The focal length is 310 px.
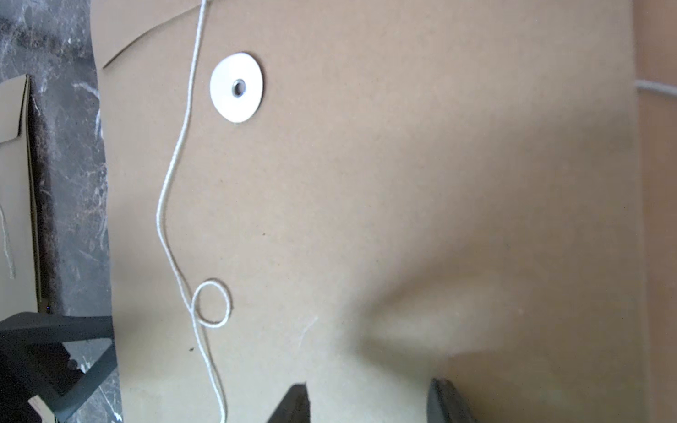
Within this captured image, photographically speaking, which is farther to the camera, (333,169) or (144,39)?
(144,39)

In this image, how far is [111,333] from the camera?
199 mm

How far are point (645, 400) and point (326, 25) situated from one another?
0.134 metres

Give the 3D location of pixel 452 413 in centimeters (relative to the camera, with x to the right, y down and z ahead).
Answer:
(2.9, 4.8, 7.3)

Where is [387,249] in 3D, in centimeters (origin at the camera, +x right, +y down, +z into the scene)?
(1.7, 1.2, 9.9)

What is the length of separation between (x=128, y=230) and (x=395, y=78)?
172mm

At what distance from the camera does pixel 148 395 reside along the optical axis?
7.24 inches

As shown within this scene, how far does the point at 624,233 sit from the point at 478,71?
0.052 metres

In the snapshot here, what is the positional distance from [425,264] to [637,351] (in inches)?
2.10

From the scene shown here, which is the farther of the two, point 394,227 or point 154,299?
point 154,299

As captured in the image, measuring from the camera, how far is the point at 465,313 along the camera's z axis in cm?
8.5

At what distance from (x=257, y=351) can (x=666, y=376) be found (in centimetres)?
13.2

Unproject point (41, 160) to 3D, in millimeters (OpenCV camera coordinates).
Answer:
(-235, -37, 275)

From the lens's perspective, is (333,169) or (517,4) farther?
(333,169)

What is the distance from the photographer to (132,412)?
19.4cm

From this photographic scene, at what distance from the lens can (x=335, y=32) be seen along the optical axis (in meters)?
0.108

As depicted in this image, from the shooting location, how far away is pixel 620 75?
2.51 inches

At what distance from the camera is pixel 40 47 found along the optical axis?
0.860 ft

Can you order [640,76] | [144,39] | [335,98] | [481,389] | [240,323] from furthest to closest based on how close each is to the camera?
[144,39]
[240,323]
[335,98]
[481,389]
[640,76]

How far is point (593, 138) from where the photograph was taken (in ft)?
0.221

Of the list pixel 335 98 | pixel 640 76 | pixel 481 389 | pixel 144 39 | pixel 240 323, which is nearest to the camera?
pixel 640 76

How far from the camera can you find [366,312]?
4.09 inches

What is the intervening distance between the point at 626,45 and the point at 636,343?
0.063 metres
